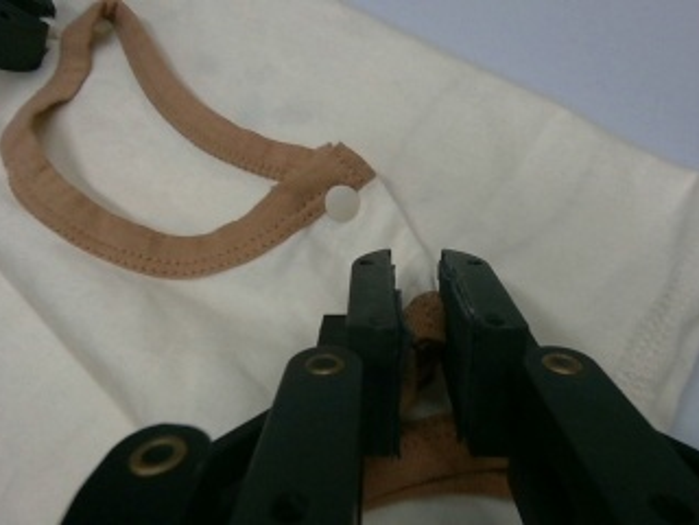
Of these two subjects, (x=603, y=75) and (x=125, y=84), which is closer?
(x=603, y=75)

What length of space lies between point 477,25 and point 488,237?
0.081m

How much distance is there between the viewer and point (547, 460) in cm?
6.0

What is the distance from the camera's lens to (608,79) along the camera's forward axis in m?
0.138

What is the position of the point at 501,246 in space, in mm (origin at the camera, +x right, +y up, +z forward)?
(39, 4, 120)

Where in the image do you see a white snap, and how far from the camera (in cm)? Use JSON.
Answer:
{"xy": [346, 202], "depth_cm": 12.0}

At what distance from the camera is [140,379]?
10.0cm

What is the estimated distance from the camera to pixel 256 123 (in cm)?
15.3

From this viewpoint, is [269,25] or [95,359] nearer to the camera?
[95,359]

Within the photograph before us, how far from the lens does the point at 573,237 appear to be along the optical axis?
118 mm

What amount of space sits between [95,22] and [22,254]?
4.03 inches

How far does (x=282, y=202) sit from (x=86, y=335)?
5.5cm

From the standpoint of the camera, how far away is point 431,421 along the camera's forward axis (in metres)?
0.087

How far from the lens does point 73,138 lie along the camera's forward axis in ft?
0.541

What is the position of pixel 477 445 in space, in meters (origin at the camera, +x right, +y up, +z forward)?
(0.021, -0.029, 0.075)

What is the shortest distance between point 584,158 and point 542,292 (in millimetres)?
42

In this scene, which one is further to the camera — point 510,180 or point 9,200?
point 9,200

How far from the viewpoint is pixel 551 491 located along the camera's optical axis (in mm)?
59
